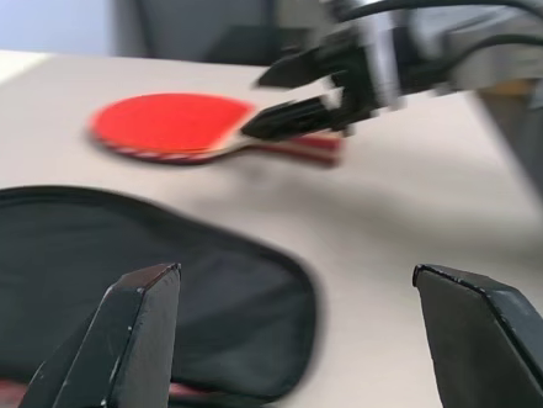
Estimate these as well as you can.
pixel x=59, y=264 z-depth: 11.8 inches
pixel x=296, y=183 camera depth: 16.3 inches
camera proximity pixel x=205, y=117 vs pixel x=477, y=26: pixel x=477, y=26
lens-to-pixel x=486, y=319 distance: 2.9 inches
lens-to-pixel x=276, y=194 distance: 15.6 inches
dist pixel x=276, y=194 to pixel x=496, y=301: 12.7 inches
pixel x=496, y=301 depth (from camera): 3.0 inches
